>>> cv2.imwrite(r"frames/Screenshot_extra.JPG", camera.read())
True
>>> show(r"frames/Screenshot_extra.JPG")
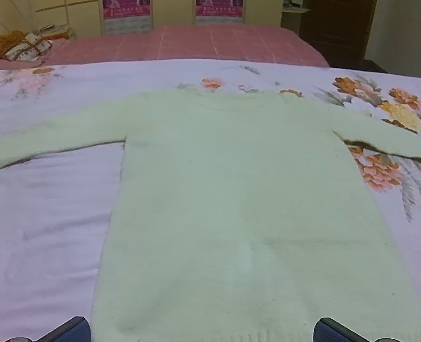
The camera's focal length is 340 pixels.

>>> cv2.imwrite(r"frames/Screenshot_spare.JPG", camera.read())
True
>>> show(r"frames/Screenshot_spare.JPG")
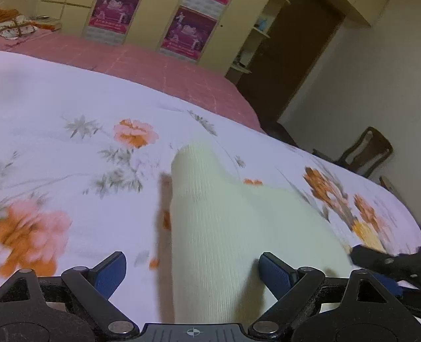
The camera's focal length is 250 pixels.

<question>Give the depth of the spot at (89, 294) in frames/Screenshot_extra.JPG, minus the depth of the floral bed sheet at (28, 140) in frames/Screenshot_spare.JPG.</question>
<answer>124 mm</answer>
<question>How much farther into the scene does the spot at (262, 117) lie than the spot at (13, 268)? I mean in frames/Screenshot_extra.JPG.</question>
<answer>289 mm</answer>
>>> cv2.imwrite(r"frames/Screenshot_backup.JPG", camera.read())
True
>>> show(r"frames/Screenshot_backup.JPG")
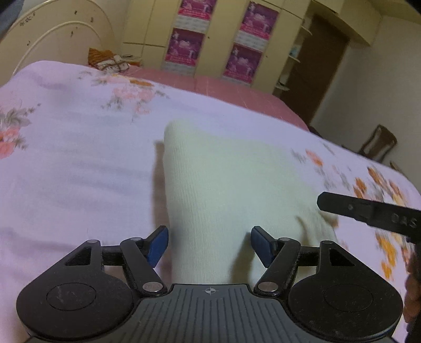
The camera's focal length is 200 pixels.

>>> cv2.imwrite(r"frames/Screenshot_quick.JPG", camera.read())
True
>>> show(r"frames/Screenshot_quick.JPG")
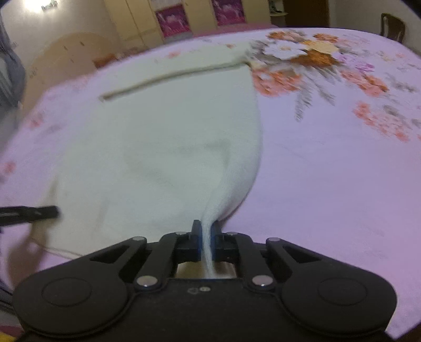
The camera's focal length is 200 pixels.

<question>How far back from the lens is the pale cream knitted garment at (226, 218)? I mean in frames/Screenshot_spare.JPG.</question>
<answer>156 mm</answer>
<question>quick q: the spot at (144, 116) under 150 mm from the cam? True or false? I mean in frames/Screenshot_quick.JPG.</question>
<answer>false</answer>
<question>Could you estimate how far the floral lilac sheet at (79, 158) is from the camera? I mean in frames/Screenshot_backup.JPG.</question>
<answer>187 mm</answer>
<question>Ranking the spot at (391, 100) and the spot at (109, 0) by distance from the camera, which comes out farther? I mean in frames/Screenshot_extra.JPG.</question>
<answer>the spot at (109, 0)</answer>
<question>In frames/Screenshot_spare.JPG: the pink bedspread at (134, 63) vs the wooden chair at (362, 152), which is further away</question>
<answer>the wooden chair</answer>
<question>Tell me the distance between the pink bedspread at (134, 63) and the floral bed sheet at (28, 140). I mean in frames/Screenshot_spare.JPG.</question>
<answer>1263 mm</answer>
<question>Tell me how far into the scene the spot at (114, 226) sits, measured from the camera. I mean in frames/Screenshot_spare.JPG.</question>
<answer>179 mm</answer>
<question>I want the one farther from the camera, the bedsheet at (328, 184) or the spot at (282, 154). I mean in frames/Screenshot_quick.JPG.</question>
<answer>the spot at (282, 154)</answer>
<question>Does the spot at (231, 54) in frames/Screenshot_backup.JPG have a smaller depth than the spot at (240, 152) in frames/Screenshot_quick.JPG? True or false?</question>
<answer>false</answer>
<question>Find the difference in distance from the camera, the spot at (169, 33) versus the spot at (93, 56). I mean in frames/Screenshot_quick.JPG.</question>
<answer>554 mm</answer>
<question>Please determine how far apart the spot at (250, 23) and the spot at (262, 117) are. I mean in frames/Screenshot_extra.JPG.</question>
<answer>2460 mm</answer>
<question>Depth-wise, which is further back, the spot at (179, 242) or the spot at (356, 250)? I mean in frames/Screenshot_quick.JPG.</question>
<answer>the spot at (356, 250)</answer>
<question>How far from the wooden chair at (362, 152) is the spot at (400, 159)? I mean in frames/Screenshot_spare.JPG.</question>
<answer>440 mm</answer>
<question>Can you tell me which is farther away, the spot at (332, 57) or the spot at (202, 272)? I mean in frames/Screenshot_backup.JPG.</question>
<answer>the spot at (332, 57)</answer>
